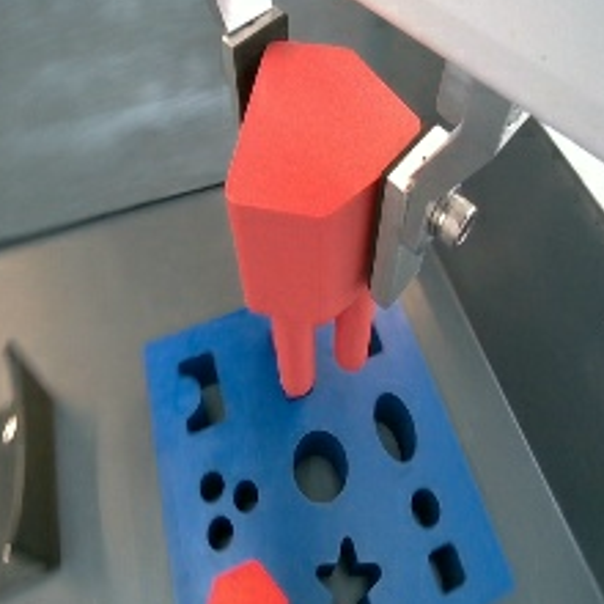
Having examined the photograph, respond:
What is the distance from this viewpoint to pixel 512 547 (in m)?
0.363

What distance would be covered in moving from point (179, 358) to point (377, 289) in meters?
0.266

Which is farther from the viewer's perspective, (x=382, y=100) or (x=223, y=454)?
(x=223, y=454)

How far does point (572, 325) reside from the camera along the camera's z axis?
0.352 meters

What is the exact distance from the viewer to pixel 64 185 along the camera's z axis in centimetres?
46.6

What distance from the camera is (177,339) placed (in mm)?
373

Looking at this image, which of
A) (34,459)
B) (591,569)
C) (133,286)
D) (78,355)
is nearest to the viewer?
(34,459)

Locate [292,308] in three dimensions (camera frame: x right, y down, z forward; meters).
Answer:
(-0.003, 0.002, 0.132)

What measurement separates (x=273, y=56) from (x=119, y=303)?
1.182ft

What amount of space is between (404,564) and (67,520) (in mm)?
273

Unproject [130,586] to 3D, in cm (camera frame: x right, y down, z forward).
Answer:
(-13.5, 16.8, 33.8)

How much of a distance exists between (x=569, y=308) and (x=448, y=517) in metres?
0.165

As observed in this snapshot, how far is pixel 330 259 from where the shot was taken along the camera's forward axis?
0.387 feet

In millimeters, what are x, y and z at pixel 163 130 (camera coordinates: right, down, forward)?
(-158, -147, 485)

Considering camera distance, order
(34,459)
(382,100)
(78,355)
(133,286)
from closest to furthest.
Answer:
1. (382,100)
2. (34,459)
3. (78,355)
4. (133,286)

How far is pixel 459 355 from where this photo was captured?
43.6cm

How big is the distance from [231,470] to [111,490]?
119mm

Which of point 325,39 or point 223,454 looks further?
point 325,39

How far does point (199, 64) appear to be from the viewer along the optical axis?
48.5 centimetres

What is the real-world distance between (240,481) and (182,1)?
0.394m

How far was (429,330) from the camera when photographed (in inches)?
17.54

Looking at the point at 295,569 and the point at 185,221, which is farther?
the point at 185,221

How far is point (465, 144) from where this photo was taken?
9.7cm
